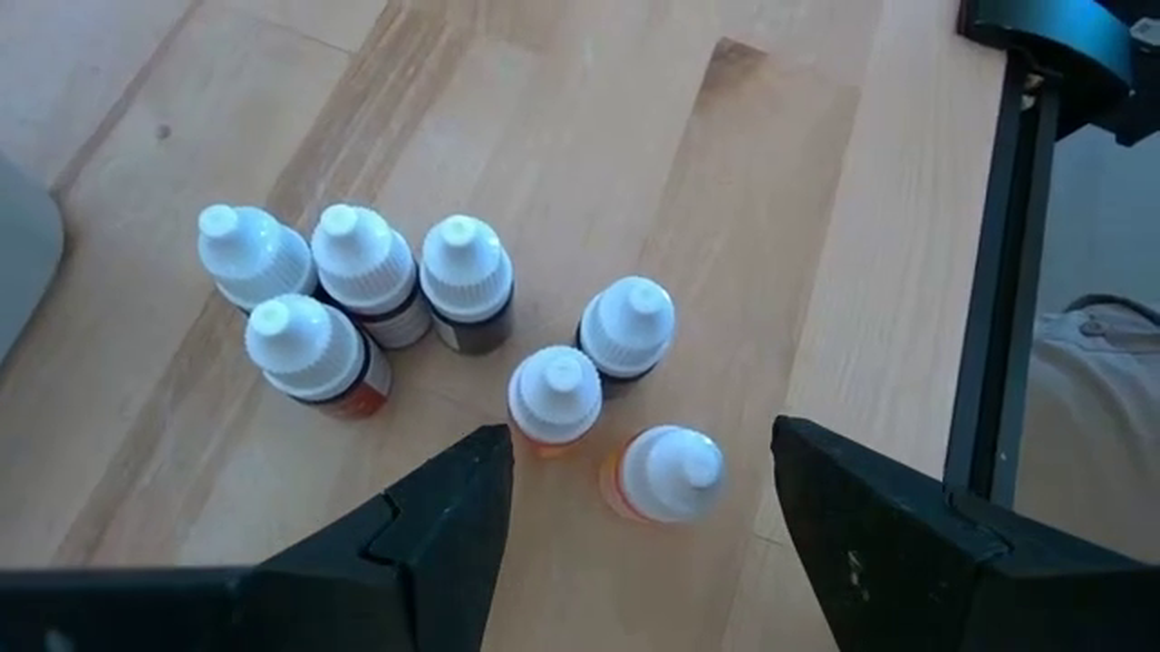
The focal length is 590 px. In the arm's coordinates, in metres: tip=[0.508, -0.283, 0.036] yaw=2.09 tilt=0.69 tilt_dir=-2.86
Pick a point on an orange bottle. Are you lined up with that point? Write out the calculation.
Orange bottle: pixel (669, 475)
Spot straight below the gripper: (639, 435)
Gap right in the image ≈ 0.002 m
Gap up in the image ≈ -0.008 m
Image right, in the arm's axes = (cos(yaw), sin(yaw)) = (cos(2.09), sin(2.09)) = (-0.496, 0.868)
Image up, in the arm's axes = (-sin(yaw), cos(yaw)) = (-0.868, -0.496)
Move = gap right × image right + gap up × image up = 0.002 × (-0.496, 0.868) + (-0.008) × (-0.868, -0.496) = (0.006, 0.006) m
Target = tip + move = (0.508, -0.283) + (0.006, 0.006) = (0.514, -0.277) m
Distance to move = √(0.006² + 0.006²) = 0.008 m
Lined up (within 0.02 m)? 0.008 < 0.02, so yes
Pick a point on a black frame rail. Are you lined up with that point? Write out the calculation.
Black frame rail: pixel (997, 272)
Spot straight below the gripper: (639, 435)
Gap right in the image ≈ 0.116 m
Gap up in the image ≈ 0.051 m
Image right, in the arm's axes = (cos(yaw), sin(yaw)) = (cos(2.09), sin(2.09)) = (-0.496, 0.868)
Image up, in the arm's axes = (-sin(yaw), cos(yaw)) = (-0.868, -0.496)
Move = gap right × image right + gap up × image up = 0.116 × (-0.496, 0.868) + 0.051 × (-0.868, -0.496) = (-0.102, 0.075) m
Target = tip + move = (0.508, -0.283) + (-0.102, 0.075) = (0.406, -0.208) m
Distance to move = √((-0.102)² + 0.075²) = 0.127 m
Lined up (within 0.02 m)? 0.127 ≥ 0.02, so no
